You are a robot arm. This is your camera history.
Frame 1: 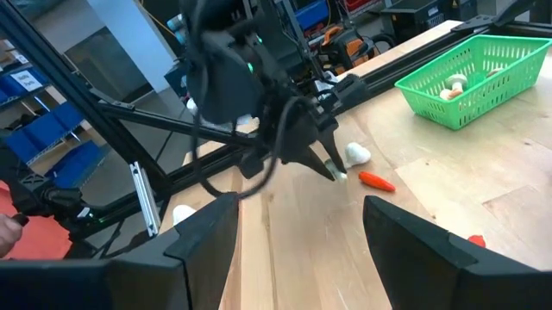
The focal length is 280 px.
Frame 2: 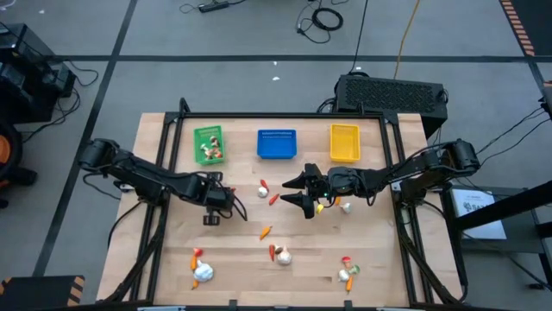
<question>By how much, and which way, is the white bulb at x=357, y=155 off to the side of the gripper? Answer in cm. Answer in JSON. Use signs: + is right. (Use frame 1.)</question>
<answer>{"right_cm": 10.5}</answer>
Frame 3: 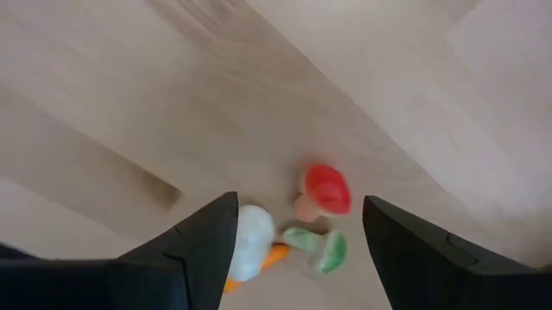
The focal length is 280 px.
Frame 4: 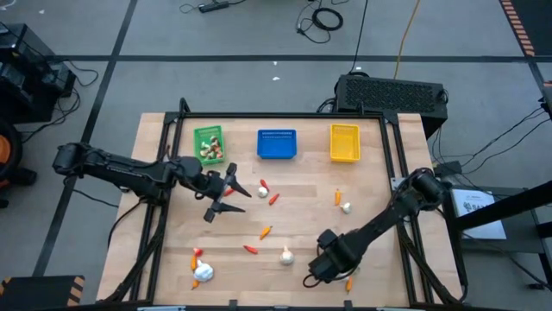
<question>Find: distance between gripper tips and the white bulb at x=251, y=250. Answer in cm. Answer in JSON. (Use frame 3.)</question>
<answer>{"answer_cm": 5.0}</answer>
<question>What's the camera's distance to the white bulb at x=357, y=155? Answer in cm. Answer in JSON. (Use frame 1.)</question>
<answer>{"answer_cm": 39.9}</answer>
